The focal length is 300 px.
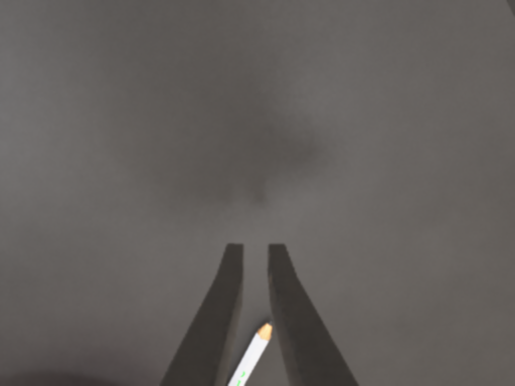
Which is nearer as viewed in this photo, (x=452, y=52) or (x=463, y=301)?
(x=452, y=52)

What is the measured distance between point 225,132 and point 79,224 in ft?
0.310

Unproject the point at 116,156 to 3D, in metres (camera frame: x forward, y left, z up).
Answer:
(0.150, 0.070, 0.018)

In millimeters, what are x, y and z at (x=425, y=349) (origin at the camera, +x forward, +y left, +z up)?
(215, -120, -112)

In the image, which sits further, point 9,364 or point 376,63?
point 9,364

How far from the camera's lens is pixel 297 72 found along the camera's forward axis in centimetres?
14.1

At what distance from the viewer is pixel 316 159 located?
15.7 centimetres

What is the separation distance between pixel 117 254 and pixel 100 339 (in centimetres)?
6.7

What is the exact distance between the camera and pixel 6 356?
0.194 meters

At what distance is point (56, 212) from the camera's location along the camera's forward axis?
0.159m

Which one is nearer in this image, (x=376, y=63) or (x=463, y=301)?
(x=376, y=63)

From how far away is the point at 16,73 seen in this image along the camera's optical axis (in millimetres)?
134

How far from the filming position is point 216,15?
13.0cm

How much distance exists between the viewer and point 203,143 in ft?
0.493

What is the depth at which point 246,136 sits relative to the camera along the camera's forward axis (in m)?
0.150

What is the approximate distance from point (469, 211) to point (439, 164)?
0.127ft

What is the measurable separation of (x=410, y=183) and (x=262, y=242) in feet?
0.293

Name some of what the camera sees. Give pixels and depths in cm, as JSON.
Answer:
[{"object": "pencil", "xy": [252, 355], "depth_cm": 19.4}]
